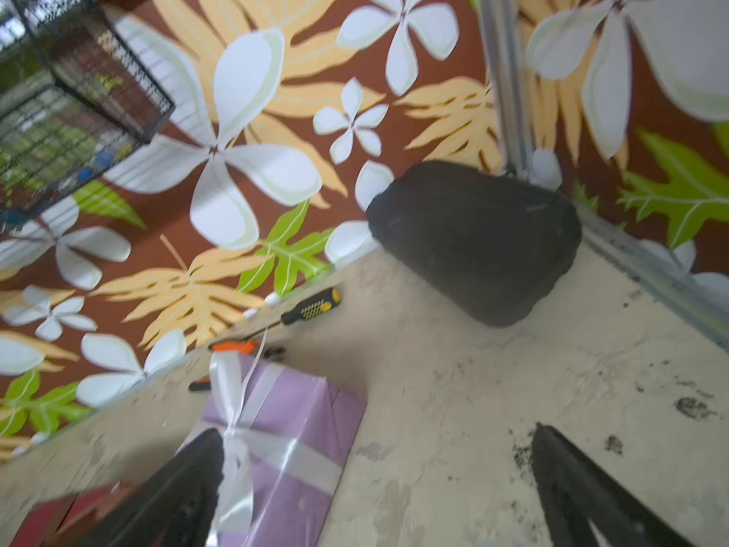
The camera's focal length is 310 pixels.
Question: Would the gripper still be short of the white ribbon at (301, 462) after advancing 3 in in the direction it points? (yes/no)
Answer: yes

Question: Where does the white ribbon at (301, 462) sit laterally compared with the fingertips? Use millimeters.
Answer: 60 left

